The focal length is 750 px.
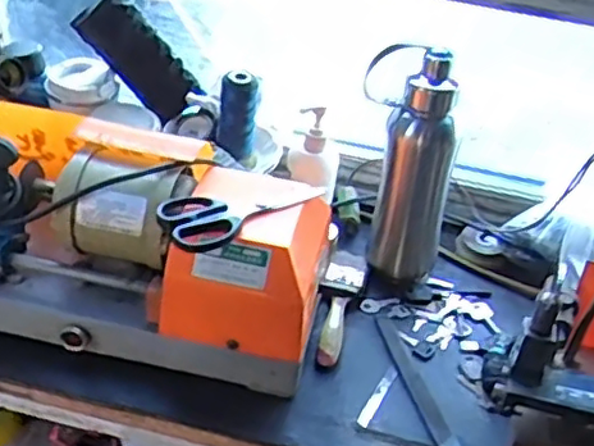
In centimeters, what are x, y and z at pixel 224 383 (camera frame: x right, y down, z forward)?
(-6.9, 15.3, 71.6)

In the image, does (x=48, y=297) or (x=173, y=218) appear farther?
(x=48, y=297)

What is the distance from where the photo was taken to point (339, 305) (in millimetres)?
773

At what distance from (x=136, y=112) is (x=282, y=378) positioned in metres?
0.35

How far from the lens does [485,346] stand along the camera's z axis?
0.76 m

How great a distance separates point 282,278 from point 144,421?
198mm

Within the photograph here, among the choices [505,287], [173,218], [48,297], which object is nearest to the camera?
[173,218]

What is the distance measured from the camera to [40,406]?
73.6 cm

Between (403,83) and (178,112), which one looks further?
(178,112)

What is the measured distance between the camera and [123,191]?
0.68 meters

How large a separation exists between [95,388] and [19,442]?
0.30 metres

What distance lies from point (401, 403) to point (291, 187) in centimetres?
22.7

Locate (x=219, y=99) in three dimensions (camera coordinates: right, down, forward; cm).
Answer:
(-8.7, -13.9, 84.7)

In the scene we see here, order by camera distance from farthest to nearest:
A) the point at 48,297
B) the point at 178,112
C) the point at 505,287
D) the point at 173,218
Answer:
the point at 178,112
the point at 505,287
the point at 48,297
the point at 173,218

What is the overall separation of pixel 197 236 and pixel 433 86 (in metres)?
0.25

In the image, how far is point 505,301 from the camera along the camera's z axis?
0.80 metres

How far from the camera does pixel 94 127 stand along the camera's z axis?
72.2cm

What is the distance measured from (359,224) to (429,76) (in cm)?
24.8

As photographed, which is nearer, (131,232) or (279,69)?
(131,232)

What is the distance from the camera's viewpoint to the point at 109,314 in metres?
0.71

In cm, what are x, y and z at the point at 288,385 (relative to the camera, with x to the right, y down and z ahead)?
(-0.8, 15.2, 70.6)

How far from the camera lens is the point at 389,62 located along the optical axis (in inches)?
26.33

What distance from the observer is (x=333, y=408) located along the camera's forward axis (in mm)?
699
